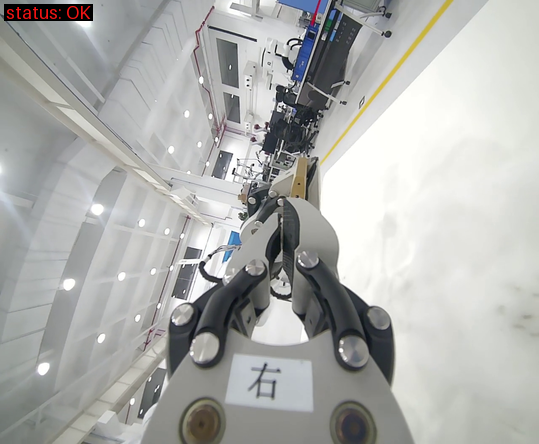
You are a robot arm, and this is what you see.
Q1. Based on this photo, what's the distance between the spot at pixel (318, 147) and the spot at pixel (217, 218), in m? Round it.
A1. 3.8

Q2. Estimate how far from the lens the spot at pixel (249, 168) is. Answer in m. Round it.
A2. 6.5

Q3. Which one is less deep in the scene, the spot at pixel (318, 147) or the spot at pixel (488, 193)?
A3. spot at pixel (488, 193)

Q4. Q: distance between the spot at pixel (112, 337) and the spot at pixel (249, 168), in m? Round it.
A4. 5.5

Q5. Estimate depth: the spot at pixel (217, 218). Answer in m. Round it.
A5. 6.4

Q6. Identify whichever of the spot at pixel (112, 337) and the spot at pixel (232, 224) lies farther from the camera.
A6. spot at pixel (232, 224)

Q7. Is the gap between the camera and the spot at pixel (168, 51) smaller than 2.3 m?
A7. No

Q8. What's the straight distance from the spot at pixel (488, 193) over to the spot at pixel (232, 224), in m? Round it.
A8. 6.4

